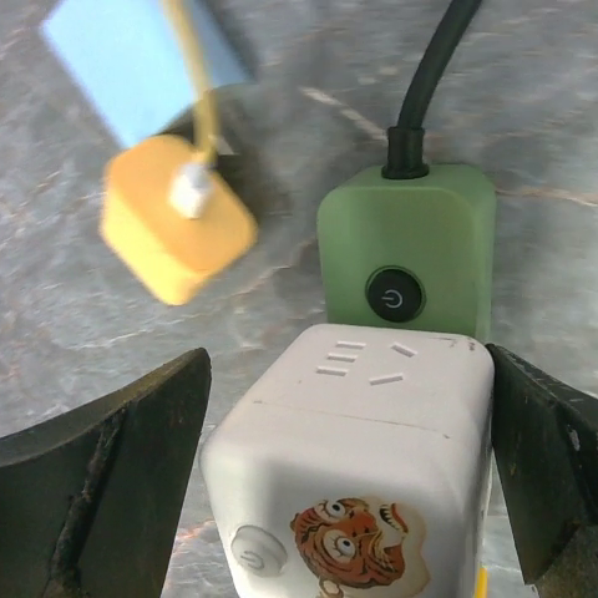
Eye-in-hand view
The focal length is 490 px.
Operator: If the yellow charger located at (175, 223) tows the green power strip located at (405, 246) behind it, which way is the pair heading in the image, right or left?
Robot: Left.
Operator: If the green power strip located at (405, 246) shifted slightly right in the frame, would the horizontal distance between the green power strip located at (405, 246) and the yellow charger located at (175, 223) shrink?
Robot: No.
